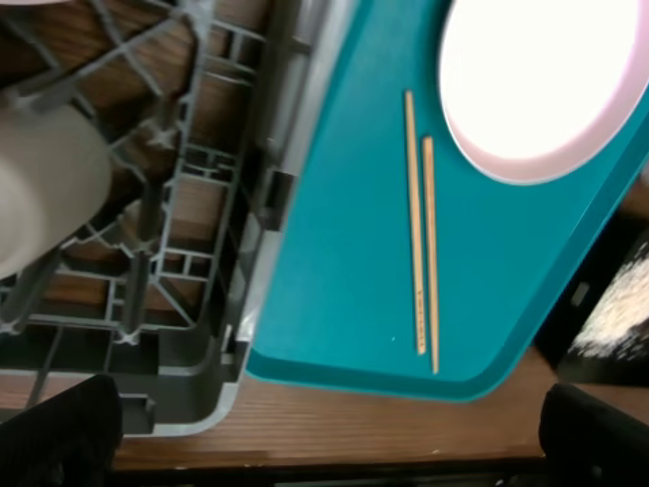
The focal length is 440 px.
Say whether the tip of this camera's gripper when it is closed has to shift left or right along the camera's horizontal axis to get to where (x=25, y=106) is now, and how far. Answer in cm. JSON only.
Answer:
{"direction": "left", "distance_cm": 11.7}

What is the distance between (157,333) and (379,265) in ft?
0.585

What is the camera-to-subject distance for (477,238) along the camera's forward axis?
383 millimetres

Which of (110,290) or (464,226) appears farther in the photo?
(464,226)

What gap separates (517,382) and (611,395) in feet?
0.588

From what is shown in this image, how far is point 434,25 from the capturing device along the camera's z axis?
11.49 inches

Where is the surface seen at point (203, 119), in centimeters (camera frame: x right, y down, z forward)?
(-7.5, -7.7, 27.5)

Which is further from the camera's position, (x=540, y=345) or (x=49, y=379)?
(x=540, y=345)

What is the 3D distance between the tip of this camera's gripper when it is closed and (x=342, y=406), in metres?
0.362

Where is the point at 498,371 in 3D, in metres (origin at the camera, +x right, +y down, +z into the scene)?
(0.184, 0.135, 0.459)

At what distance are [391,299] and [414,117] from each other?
15.7 cm

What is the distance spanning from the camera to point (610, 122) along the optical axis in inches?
13.84

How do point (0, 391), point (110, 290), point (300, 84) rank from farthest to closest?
point (110, 290), point (0, 391), point (300, 84)

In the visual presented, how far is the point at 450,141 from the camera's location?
13.13 inches

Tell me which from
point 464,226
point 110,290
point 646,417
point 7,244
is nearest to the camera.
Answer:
point 7,244

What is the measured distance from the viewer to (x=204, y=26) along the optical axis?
24.5 centimetres

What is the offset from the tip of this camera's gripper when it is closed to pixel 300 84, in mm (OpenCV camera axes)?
(-11, -104, 99)

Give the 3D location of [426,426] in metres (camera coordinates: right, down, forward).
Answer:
(0.114, 0.204, 0.486)

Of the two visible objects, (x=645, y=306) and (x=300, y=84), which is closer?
(x=300, y=84)

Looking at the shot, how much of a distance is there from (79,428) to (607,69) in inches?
16.16

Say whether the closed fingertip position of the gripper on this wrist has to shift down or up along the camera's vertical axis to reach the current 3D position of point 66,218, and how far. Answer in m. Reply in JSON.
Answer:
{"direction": "up", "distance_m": 0.045}

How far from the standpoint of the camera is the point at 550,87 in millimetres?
332

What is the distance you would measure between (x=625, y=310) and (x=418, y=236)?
0.304 meters

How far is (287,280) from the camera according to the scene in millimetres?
347

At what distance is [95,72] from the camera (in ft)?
0.823

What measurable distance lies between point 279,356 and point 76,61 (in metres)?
0.258

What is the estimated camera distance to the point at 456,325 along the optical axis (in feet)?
1.386
